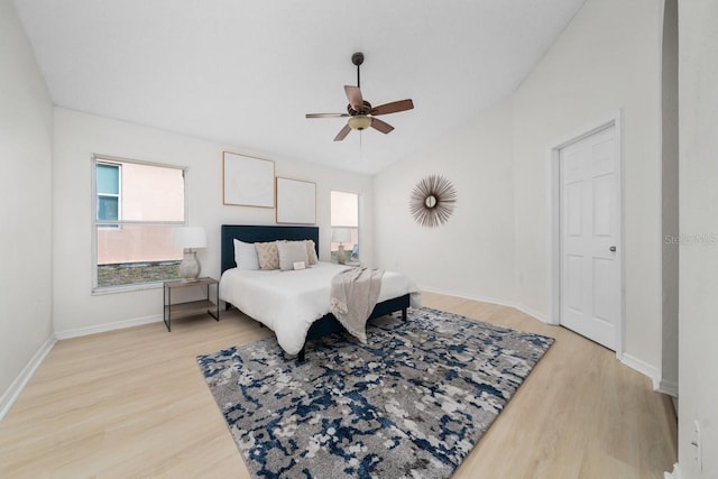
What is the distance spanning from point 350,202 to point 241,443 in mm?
4781

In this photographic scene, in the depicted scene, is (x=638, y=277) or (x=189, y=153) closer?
(x=638, y=277)

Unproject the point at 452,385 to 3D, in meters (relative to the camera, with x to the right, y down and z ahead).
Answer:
(0.66, 1.02, 1.79)

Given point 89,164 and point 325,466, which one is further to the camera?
point 89,164

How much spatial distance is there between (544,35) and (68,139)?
5.09 metres

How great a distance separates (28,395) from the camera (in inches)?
66.9

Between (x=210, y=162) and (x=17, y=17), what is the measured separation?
1884 millimetres

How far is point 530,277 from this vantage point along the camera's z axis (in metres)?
3.28

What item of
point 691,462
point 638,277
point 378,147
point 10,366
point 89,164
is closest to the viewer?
point 691,462

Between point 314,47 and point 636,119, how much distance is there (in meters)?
2.74

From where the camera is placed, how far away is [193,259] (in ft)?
10.5

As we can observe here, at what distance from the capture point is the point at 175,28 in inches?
79.6

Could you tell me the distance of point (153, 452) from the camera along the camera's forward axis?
1259 mm

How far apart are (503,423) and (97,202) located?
14.0 ft

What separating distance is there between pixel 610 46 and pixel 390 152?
3016 mm

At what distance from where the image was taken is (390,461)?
1.19 m

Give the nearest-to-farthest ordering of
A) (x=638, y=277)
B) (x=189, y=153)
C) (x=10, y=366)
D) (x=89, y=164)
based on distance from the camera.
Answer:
(x=10, y=366) → (x=638, y=277) → (x=89, y=164) → (x=189, y=153)

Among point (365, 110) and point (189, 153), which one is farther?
point (189, 153)

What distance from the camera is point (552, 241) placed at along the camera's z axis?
2898 millimetres

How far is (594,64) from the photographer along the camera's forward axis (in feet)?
7.68

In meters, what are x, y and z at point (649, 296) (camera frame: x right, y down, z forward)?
(2.20, 0.43, 1.94)

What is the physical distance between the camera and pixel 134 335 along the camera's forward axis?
8.94 ft

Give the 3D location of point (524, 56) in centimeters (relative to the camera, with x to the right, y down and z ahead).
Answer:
(189, -209, 291)
